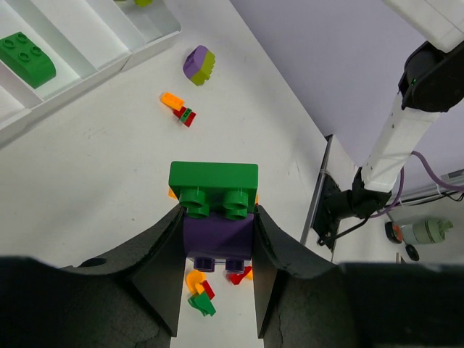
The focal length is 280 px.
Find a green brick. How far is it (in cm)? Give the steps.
Pixel: (222, 188)
Edge pixels: (172, 189), (256, 192)
Apparent span = sqrt((256 - 172)^2 + (192 - 189)^2) = 84 px
Real span: about 3.0 cm
Distance from the camera = focal length * real span / apparent span = 280 * 3.0 / 84 = 10.0 cm
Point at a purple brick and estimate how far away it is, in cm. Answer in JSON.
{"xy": [193, 63], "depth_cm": 47.5}
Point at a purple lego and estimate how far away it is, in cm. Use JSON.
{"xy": [214, 237], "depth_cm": 12.3}
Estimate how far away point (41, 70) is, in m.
0.300
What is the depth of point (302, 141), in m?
0.730
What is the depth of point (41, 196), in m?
0.278
